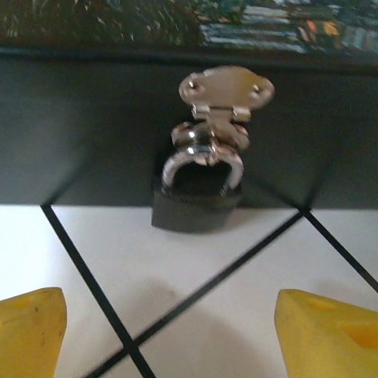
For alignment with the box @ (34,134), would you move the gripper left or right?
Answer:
left
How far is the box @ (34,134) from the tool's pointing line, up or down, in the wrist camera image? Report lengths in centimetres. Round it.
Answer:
up 5 centimetres
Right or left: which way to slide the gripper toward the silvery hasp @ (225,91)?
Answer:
right
